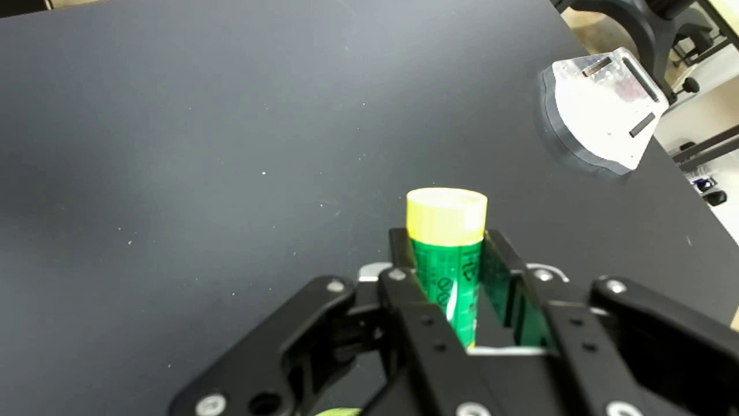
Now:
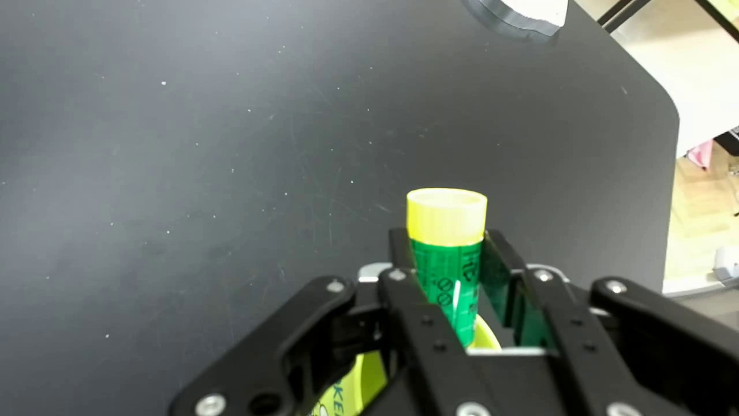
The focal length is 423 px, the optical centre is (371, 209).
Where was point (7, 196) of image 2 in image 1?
[136, 243]
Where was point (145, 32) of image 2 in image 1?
[262, 131]
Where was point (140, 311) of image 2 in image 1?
[196, 352]
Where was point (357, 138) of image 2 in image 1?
hidden
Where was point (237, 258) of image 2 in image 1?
hidden
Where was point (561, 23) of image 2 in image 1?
[634, 166]
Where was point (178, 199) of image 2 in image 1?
[248, 269]
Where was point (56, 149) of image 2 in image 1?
[176, 214]
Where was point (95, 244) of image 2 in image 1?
[181, 292]
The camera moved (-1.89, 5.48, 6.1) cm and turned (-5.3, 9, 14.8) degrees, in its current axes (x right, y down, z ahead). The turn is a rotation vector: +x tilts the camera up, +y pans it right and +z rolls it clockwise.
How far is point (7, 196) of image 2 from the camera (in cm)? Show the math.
Match in image 1: (136, 243)
Lens distortion: small
Corrected for the turn = (136, 243) rotated by (5.3, -9, -14.8) degrees = (57, 279)
Disparity in y = 279 - 196 = 83 px
Pixels from centre = 279 - 209 = 70 px
Depth = (focal length * move down - pixels from centre * move ahead) / disparity = (423 * 5.48 - 70 * 6.1) / 83 = (2318.04 - 427) / 83 = 1891.04 / 83 = 22.8 cm
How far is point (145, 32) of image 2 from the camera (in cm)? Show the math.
Match in image 1: (262, 131)
Lens distortion: small
Corrected for the turn = (262, 131) rotated by (5.3, -9, -14.8) degrees = (162, 126)
Disparity in y = 126 - 32 = 94 px
Pixels from centre = 126 - 209 = -83 px
Depth = (focal length * move down - pixels from centre * move ahead) / disparity = (423 * 5.48 - (-83) * 6.1) / 94 = (2318.04 - (-506.3)) / 94 = 2824.34 / 94 = 30.0 cm
